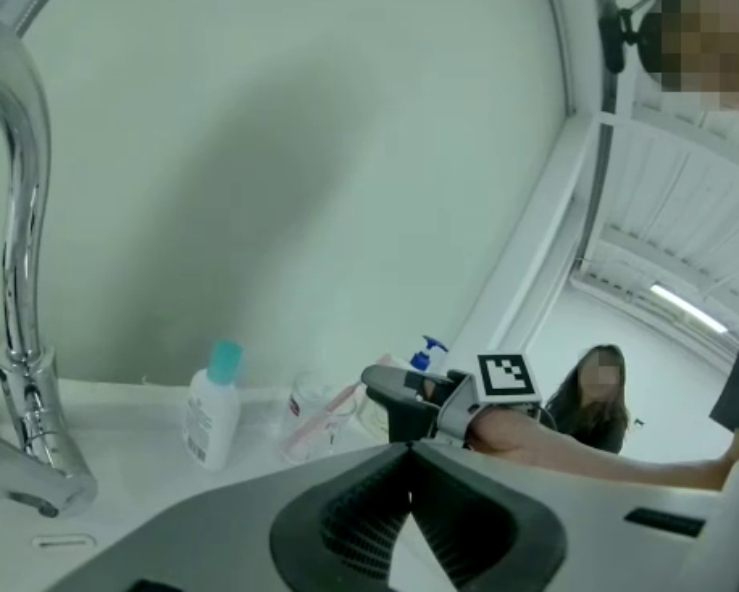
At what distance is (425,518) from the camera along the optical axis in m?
0.078

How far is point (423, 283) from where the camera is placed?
794mm

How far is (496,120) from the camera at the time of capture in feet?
2.256

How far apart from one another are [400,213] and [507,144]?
0.613 metres

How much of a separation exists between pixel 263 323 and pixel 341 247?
22.5 centimetres

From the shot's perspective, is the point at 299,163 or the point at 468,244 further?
the point at 468,244

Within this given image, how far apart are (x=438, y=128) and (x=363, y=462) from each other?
71.3cm

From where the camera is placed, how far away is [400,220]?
618 mm

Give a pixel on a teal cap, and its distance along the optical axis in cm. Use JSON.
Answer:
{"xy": [225, 362], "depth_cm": 18.1}

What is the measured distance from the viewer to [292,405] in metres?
0.248

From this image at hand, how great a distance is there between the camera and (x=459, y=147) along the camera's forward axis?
2.096 feet

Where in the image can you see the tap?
(16, 326)

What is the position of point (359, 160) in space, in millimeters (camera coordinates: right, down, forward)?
(-26, -275, 477)

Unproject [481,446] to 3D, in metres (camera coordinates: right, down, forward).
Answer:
(0.095, 0.130, 0.172)

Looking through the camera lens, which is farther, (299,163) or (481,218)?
(481,218)

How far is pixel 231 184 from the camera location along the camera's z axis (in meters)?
0.354

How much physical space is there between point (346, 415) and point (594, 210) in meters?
2.882

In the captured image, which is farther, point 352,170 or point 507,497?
point 352,170

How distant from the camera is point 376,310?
0.696 meters
